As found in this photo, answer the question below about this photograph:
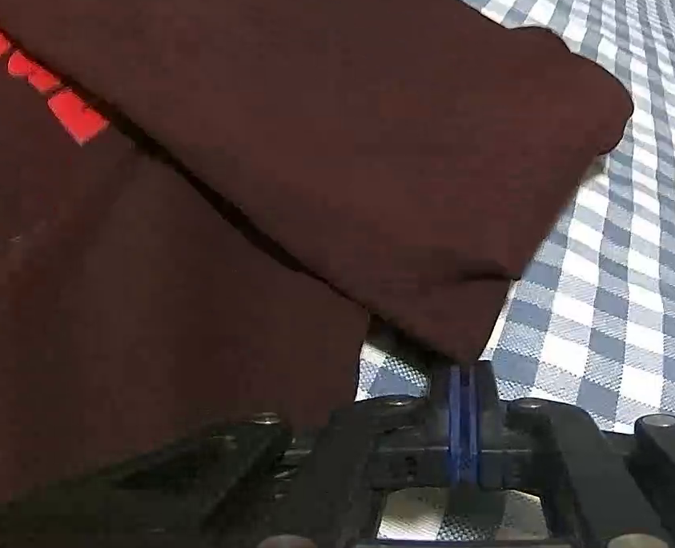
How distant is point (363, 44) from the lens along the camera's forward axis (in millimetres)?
276

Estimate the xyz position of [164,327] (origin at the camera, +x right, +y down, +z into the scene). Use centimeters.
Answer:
(-4.3, 1.3, 14.5)

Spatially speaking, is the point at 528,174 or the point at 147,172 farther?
the point at 528,174

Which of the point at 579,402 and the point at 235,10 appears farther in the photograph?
the point at 235,10

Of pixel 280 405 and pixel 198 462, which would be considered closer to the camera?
pixel 198 462

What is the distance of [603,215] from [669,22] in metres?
0.506

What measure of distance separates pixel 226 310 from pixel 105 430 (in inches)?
1.83

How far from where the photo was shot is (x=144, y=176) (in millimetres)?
182

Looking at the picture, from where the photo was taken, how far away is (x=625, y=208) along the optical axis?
257 millimetres

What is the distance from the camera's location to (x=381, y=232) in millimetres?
168

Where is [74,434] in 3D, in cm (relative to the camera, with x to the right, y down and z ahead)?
(-5.9, 3.5, 12.0)

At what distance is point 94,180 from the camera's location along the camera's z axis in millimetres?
177

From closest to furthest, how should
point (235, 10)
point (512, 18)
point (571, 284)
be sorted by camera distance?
1. point (571, 284)
2. point (235, 10)
3. point (512, 18)

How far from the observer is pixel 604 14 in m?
0.493

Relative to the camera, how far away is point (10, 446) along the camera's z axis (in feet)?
0.371

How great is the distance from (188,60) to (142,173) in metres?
0.072

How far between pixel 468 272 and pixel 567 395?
50mm

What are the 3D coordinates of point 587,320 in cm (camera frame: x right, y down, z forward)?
(8.7, 1.7, 19.7)

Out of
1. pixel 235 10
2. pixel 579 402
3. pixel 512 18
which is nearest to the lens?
pixel 579 402

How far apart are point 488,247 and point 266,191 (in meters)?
0.069

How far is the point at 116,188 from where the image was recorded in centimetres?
17.7

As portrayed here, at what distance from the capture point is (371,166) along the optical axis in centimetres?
19.4

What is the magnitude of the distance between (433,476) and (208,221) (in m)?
0.106
